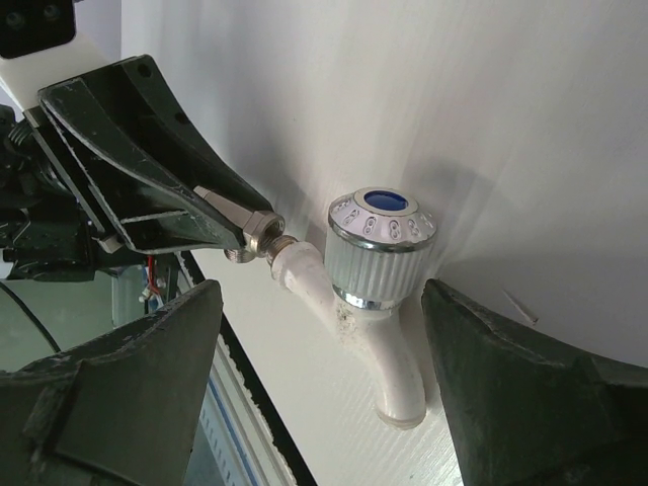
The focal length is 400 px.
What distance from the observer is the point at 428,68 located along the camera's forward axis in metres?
0.145

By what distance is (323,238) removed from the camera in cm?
20.8

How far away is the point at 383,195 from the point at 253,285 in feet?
0.544

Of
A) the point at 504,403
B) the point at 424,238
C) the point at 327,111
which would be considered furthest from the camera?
the point at 327,111

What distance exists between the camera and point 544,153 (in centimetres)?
11.5

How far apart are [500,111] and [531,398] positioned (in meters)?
0.088

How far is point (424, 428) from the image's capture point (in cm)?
16.3

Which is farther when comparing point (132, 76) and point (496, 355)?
point (132, 76)

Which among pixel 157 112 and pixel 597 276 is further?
pixel 157 112

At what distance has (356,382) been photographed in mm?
196

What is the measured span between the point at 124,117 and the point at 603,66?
0.762 feet

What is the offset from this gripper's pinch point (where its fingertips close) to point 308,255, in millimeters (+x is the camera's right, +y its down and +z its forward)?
(-7, -11, 45)

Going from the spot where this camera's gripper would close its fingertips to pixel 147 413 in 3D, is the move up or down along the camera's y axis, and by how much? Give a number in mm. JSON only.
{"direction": "down", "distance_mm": 21}

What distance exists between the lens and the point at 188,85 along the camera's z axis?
353 millimetres

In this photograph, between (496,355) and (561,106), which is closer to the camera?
(496,355)

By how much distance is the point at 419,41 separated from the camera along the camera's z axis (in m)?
0.147

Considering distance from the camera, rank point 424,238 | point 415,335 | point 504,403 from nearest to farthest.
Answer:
1. point 504,403
2. point 424,238
3. point 415,335

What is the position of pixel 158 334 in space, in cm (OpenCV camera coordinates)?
(-4.0, 2.2, 9.3)

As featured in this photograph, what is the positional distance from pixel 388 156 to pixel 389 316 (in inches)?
2.59

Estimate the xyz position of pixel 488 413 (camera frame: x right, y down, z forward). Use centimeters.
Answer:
(3.8, 4.0, 9.3)

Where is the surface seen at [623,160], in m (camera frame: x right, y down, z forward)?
(0.075, -0.021, 0.100)

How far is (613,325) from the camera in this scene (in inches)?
4.12

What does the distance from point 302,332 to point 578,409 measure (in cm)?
18.5

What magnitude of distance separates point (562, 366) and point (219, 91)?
0.961ft

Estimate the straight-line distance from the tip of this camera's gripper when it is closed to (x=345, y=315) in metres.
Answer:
0.015

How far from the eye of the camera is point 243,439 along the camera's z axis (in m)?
0.324

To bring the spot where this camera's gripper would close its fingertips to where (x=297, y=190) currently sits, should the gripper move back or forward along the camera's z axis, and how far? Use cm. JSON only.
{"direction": "forward", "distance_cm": 7.5}
